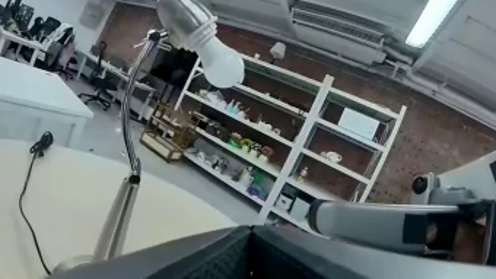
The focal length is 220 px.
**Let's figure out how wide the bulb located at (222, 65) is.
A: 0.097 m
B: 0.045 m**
B

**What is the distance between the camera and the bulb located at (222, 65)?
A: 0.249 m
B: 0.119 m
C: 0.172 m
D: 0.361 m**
A

